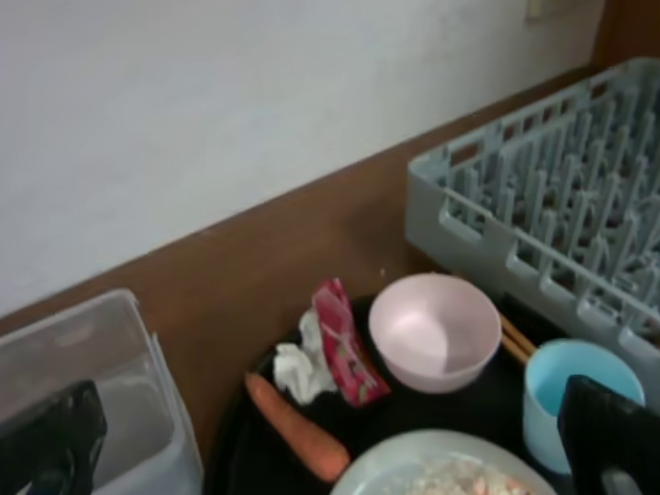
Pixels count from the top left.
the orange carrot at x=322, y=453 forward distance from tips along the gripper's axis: 191 millimetres
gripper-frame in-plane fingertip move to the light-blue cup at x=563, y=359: 179 millimetres to the right, 174 millimetres down
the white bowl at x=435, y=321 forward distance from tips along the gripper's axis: 332 millimetres
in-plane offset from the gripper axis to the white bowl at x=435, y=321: 105 millimetres to the right, 222 millimetres down
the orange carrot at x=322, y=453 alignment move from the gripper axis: 9 millimetres to the left, 248 millimetres down
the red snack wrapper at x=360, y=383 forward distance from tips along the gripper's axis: 256 millimetres
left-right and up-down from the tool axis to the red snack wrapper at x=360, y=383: 24 millimetres to the right, 236 millimetres down
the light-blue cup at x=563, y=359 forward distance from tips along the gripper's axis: 216 millimetres
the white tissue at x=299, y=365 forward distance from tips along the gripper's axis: 278 millimetres
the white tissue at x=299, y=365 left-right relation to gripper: Left
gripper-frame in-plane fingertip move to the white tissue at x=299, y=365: 33 millimetres to the left, 233 millimetres down
